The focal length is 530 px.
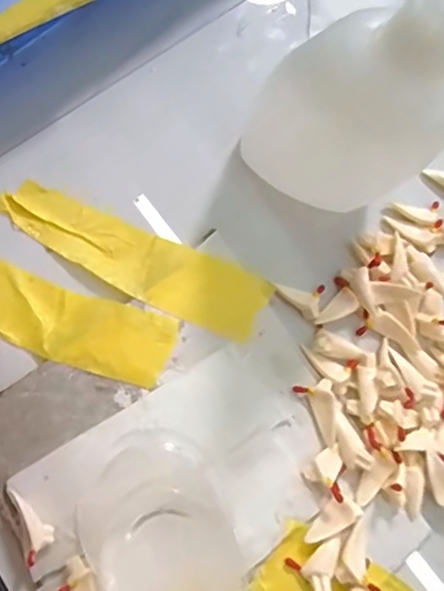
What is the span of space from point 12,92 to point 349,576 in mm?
155

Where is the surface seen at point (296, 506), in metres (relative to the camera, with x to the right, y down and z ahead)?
(0.017, 0.051, 0.159)

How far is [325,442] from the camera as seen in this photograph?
0.162 m

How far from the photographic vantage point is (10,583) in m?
0.146

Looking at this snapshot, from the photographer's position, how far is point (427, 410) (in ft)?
0.557

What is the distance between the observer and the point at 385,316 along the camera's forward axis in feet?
0.555

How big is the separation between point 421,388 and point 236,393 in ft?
0.168

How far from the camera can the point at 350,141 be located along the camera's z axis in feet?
0.426

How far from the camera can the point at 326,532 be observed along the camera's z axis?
15.9 cm

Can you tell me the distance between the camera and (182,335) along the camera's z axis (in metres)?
0.156

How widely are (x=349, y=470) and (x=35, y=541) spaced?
0.083 meters

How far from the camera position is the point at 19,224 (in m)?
0.152

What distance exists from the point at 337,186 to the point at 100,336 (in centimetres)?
7.8

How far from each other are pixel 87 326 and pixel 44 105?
0.070m

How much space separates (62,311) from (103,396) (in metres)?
0.026

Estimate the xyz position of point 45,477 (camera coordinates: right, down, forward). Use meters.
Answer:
(-0.047, 0.045, 0.145)

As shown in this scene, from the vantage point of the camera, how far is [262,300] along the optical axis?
0.538ft

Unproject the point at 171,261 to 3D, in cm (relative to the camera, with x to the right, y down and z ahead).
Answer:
(-1.5, -1.0, 15.6)
